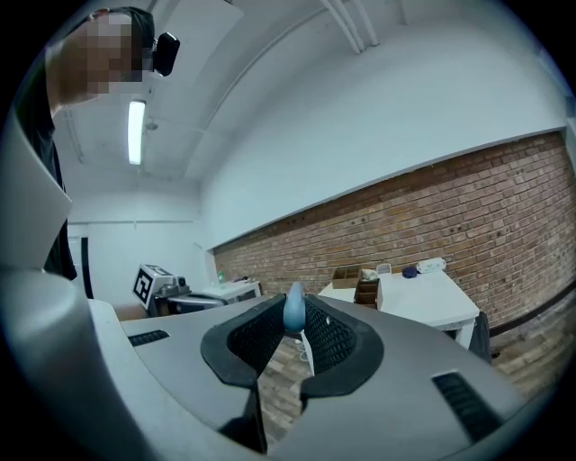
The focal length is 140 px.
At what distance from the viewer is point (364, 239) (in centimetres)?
95.7

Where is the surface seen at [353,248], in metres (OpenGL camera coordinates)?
(0.488, -0.160, -1.009)

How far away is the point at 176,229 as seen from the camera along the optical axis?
2443 mm

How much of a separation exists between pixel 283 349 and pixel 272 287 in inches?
29.50

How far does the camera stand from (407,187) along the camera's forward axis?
0.751 meters

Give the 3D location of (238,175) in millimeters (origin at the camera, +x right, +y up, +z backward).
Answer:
(-763, 756, -1806)

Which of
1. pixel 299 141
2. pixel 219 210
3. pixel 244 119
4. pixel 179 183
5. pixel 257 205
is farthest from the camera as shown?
pixel 179 183

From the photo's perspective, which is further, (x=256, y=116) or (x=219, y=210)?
(x=219, y=210)

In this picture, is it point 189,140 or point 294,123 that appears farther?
point 189,140

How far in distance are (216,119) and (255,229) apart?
1.818m

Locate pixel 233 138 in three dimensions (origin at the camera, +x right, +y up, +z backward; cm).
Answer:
(-96.6, 150.2, -193.8)

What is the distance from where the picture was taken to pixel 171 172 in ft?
7.898

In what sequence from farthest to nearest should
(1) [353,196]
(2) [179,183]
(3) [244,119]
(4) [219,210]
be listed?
(2) [179,183] → (4) [219,210] → (3) [244,119] → (1) [353,196]

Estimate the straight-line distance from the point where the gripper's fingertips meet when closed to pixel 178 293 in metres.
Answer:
0.278

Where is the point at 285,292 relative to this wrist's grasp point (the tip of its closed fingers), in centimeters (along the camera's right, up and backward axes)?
(-5.5, -68.3, -135.8)

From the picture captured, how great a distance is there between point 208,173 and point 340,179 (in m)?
2.915

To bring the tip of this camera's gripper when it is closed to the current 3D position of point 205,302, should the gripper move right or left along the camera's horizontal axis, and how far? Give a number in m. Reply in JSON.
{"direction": "left", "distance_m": 0.140}

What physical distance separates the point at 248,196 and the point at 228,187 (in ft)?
2.088

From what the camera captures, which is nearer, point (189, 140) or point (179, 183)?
point (189, 140)

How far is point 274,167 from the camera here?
4.405ft

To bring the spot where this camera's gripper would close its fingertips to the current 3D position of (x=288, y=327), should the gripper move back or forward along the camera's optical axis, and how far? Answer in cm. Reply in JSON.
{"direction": "back", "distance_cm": 1.9}

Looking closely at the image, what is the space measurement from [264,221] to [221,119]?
1779mm

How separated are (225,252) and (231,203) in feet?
3.349

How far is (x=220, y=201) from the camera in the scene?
217.7 cm

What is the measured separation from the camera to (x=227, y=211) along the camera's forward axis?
2022mm

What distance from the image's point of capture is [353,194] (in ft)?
3.286

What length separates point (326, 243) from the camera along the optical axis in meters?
1.158
